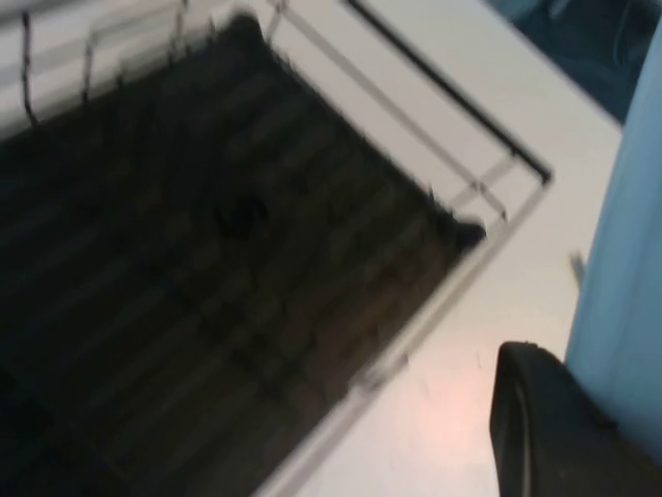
Operator: What depth does the camera see the spot at (505, 54) at?
A) 35.4 cm
B) 136.8 cm
C) 69.6 cm
D) 18.0 cm
Robot: C
Operator: The spot at (505, 54) to the spot at (348, 52), how far?
A) 30.7 cm
B) 19.5 cm
Robot: B
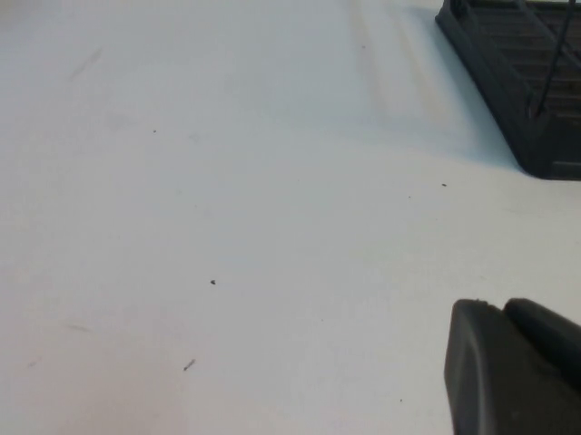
Operator: What depth does the camera see the spot at (480, 294) at?
A) 65.3 cm
B) 13.6 cm
C) 29.8 cm
Robot: C
Operator: The spot at (480, 294) to the spot at (312, 420), how far?
A) 24.0 cm
B) 11.9 cm
Robot: B
